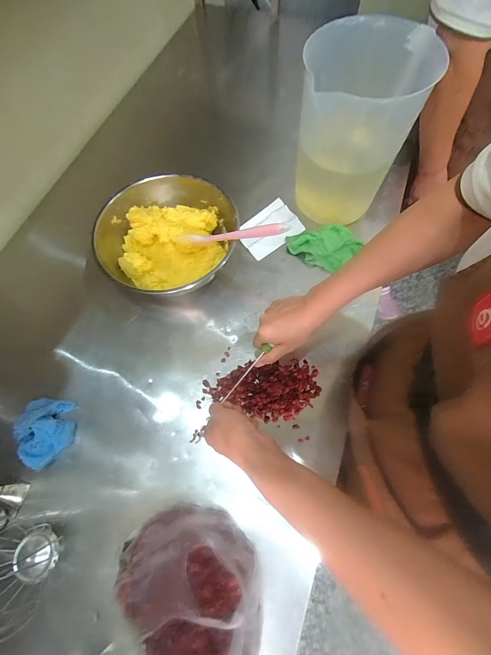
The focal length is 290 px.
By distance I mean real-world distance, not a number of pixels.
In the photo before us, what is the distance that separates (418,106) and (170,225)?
0.447 m

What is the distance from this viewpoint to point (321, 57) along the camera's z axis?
1.472 ft

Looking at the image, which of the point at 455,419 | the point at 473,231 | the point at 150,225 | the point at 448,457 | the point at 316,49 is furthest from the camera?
the point at 150,225

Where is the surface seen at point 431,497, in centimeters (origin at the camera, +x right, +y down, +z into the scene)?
(19.7, 18.0, 30.7)

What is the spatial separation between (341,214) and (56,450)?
679 mm

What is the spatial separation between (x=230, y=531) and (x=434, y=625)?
11.35 inches

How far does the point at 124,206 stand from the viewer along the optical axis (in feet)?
1.935

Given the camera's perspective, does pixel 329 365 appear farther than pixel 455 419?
Yes

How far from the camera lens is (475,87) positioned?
0.556 m

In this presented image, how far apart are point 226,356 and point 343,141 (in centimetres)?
42.8

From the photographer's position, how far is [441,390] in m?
0.268

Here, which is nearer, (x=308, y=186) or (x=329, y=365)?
(x=329, y=365)

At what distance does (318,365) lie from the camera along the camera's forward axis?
52.2 cm

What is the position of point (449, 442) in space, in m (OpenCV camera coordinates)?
(0.164, 0.092, 0.233)

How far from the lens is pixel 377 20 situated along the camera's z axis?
0.435 metres

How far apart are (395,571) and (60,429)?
0.489m

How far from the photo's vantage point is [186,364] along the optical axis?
53.2cm

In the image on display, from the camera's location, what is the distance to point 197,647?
357 millimetres

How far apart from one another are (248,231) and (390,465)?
39.1cm

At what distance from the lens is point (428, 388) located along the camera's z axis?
316mm

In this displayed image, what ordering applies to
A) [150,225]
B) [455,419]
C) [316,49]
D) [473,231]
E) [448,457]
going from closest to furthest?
[455,419]
[448,457]
[473,231]
[316,49]
[150,225]

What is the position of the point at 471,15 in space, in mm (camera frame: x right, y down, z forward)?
(360, -496, 462)

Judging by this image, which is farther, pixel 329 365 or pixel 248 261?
pixel 248 261
